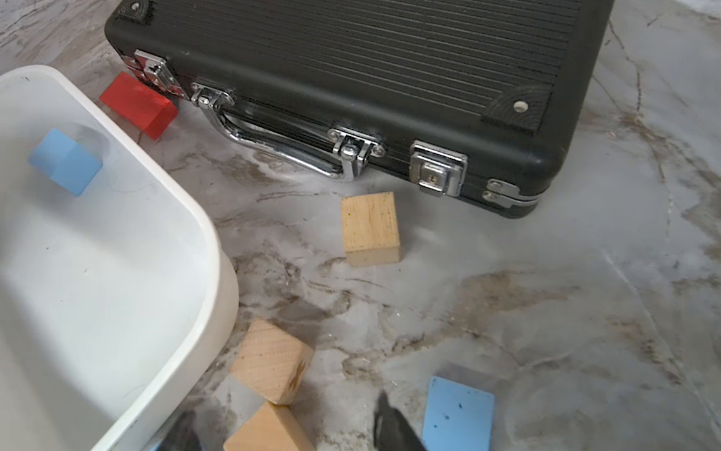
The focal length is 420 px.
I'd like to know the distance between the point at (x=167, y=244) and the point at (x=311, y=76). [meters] 0.138 meters
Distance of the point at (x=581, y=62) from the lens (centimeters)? Around 21.5 centimeters.
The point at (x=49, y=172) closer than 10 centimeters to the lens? no
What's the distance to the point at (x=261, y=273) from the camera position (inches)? I'd say 10.1 inches.
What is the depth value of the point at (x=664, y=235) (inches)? Roughly 9.8 inches from the viewpoint.
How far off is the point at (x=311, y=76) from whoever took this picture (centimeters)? That's 22.8 centimeters.
